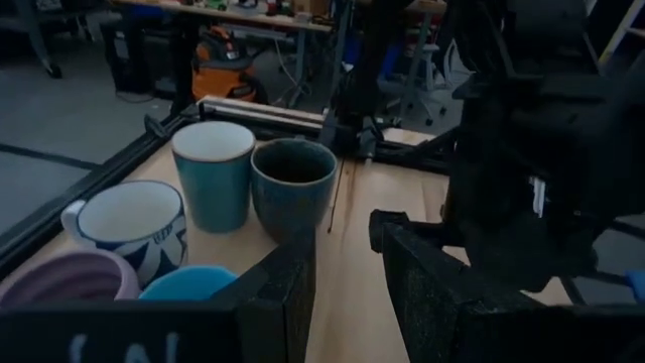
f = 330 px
### Compared with the jaws, is the bright blue mug at 191,283 on the left or the right?
left

### I want to point straight at the bright blue mug at 191,283. In my camera view, up or down?
down

### What is the forward (approach-axis) distance from the jaw tips to the bright blue mug at 191,283, in cm?
12.0

